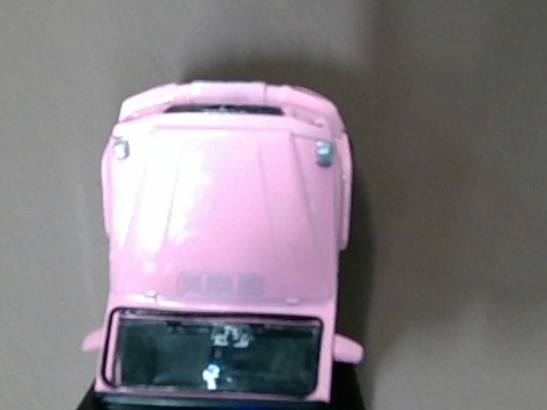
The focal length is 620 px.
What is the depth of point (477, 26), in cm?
16.1
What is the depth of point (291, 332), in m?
0.129
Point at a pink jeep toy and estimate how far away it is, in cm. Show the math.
Position in the image: (225, 173)
Edges: (222, 396), (231, 83)
Span in the image = sqrt((231 - 222)**2 + (396 - 83)**2) = 313 px
Real span ~ 6.7 cm
Depth = focal length * real span / span in the image = 620 * 6.7 / 313 = 13.3 cm
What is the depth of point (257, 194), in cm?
12.8
